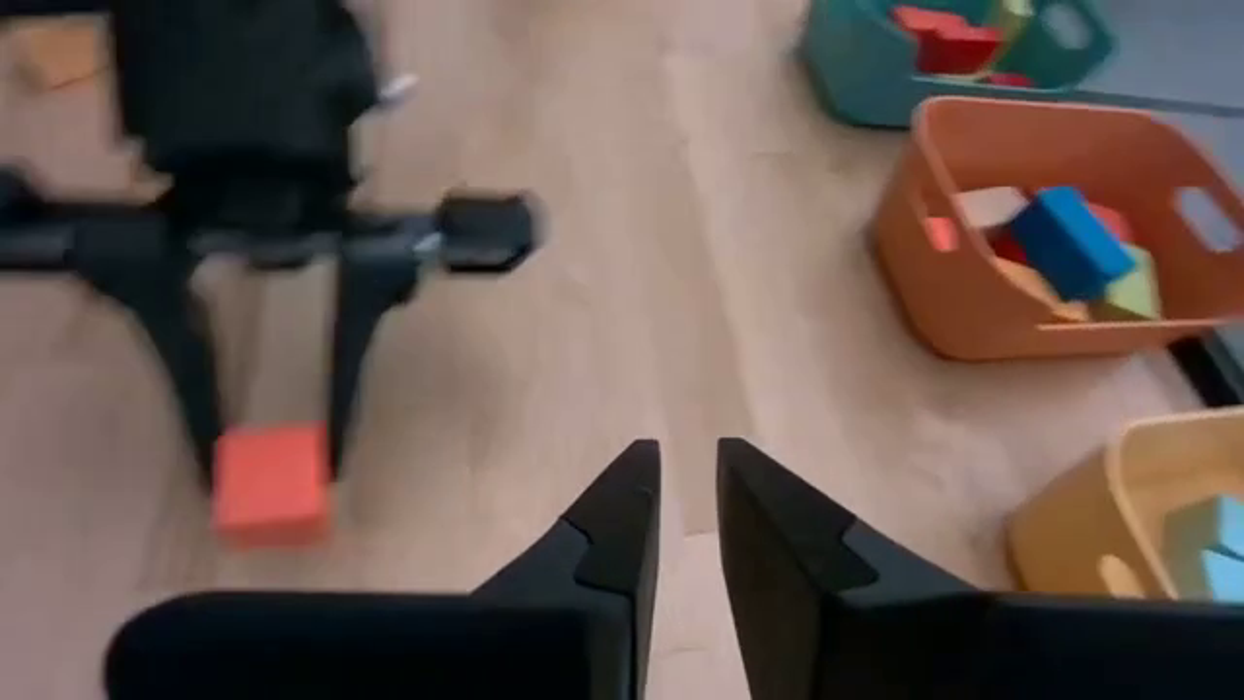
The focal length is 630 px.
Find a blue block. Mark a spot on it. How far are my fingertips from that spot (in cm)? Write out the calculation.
Where the fingertips would meet: pixel (686, 461), depth ≈ 10.9 cm
Blue block: pixel (1081, 259), depth ≈ 34.3 cm
Ahead = object depth - fingertip depth = 34.3 - 10.9 = 23.4 cm
Right of the fingertips ≈ 24.0 cm
Down from the fingertips ≈ -7.0 cm
Distance = sqrt(ahead^2 + right^2 + down^2) = sqrt(23.4^2 + 24.0^2 + (-7.0)^2) = 34.2 cm
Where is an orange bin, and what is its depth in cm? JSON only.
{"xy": [1031, 146], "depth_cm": 39.2}
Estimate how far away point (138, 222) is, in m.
0.183
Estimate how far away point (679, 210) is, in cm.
38.1
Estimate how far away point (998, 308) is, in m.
0.306
